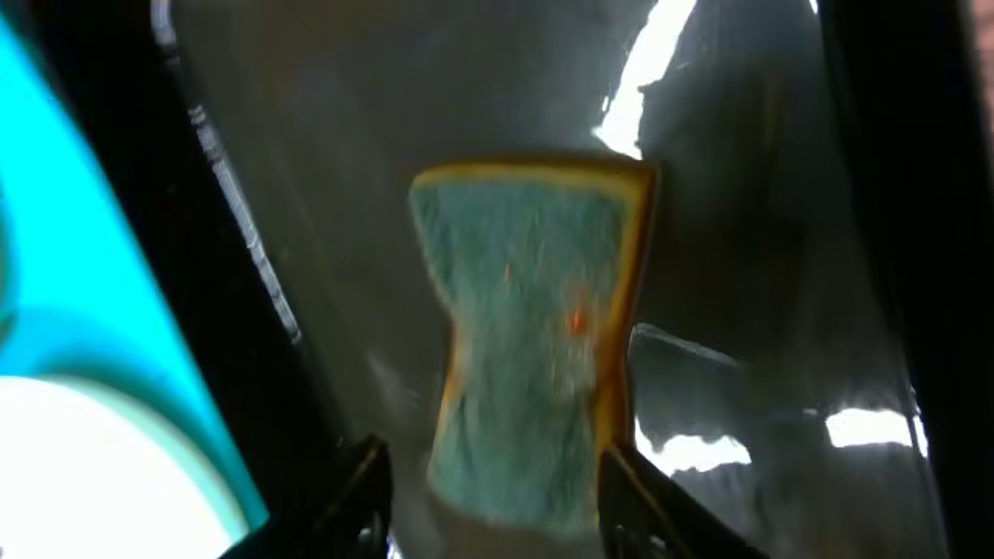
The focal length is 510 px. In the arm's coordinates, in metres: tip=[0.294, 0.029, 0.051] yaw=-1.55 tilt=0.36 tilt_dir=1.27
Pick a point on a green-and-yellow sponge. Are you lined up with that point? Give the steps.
Green-and-yellow sponge: at (527, 311)
Going straight down, the gripper lands at: (538, 377)
Gap right in the picture ~ -0.004 m
Gap up in the picture ~ 0.017 m
Picture right, in the arm's axes = (cos(yaw), sin(yaw)) = (cos(-1.55), sin(-1.55)) = (0.021, -1.000)
Picture up, in the arm's axes = (-sin(yaw), cos(yaw)) = (1.000, 0.021)
Move = gap right * picture right + gap up * picture up = -0.004 * (0.021, -1.000) + 0.017 * (1.000, 0.021) = (0.017, 0.004) m
Goal = tip + move = (0.294, 0.029) + (0.017, 0.004) = (0.311, 0.033) m
Length of the move = sqrt(0.017**2 + 0.004**2) = 0.017 m
Lined up (within 0.02 m)? 0.017 < 0.02, so yes
